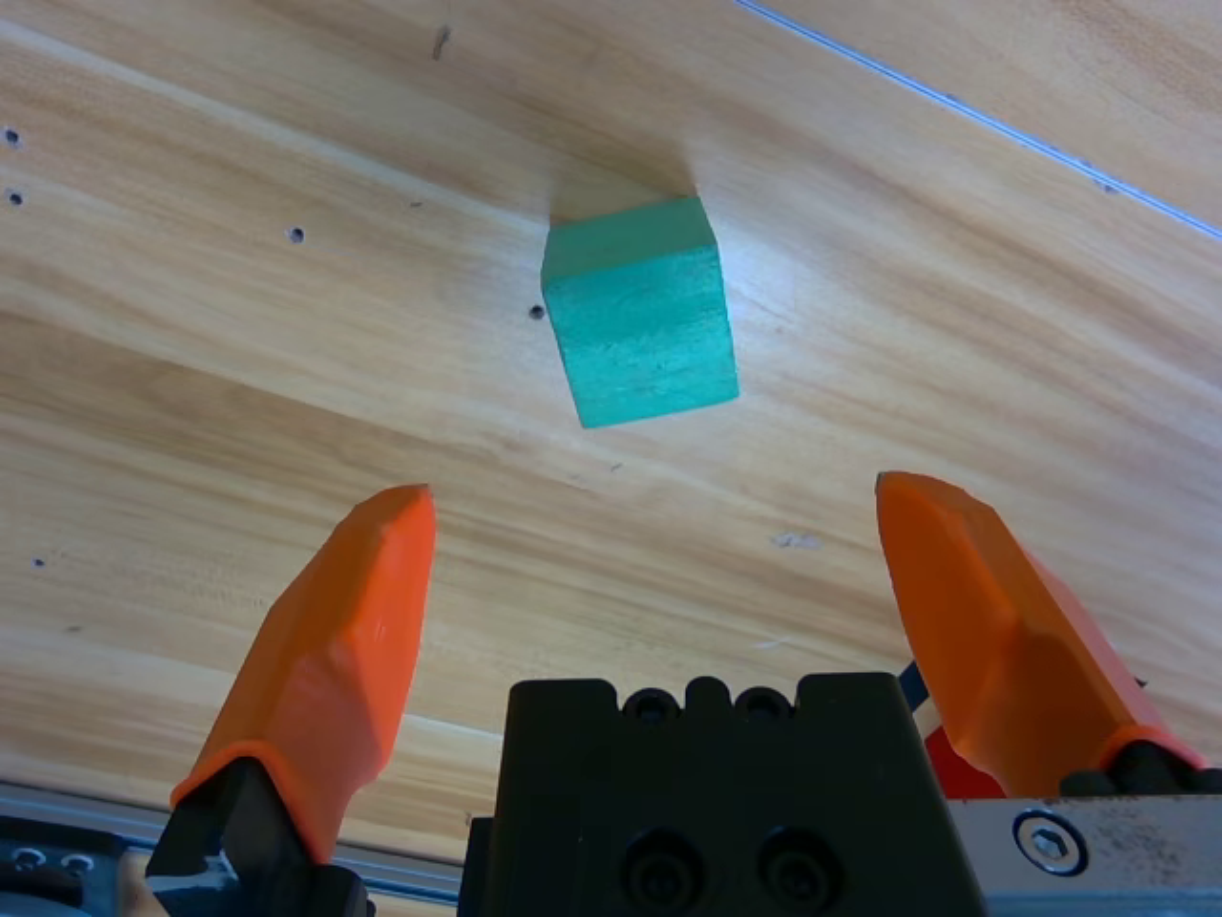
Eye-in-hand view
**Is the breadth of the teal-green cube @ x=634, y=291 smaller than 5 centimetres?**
Yes

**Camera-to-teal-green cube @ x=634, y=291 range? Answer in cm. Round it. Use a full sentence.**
The z-distance from the camera to the teal-green cube @ x=634, y=291 is 17 centimetres.

